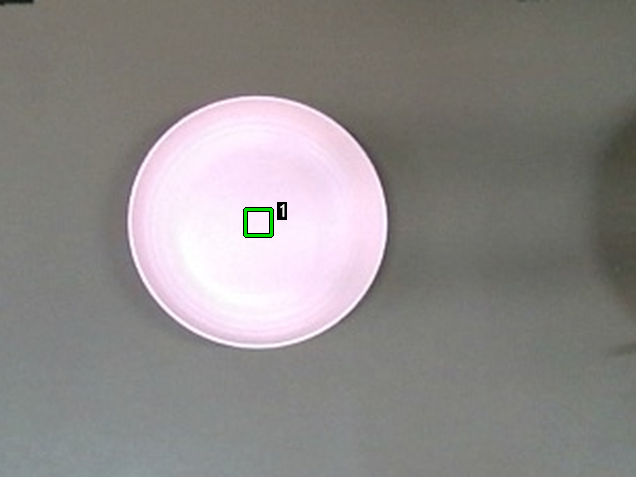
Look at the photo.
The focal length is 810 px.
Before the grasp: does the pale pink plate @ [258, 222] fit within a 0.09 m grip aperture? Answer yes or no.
no
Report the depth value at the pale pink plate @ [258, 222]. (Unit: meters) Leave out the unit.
0.632
